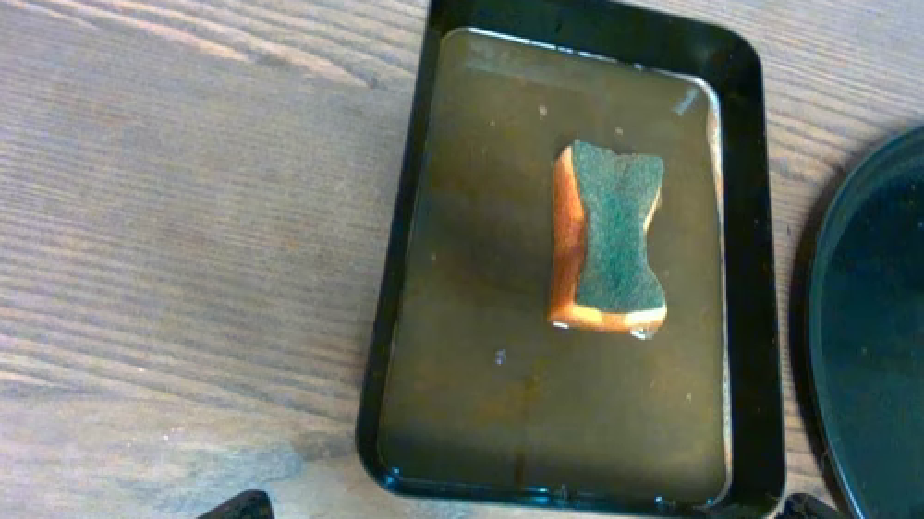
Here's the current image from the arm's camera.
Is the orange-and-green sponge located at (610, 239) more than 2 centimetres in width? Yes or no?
Yes

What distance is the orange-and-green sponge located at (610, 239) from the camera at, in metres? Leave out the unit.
0.288

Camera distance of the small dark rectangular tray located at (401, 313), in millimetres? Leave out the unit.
285

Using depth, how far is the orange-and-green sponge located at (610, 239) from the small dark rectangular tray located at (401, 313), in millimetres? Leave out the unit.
106

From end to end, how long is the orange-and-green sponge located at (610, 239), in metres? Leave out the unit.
0.092

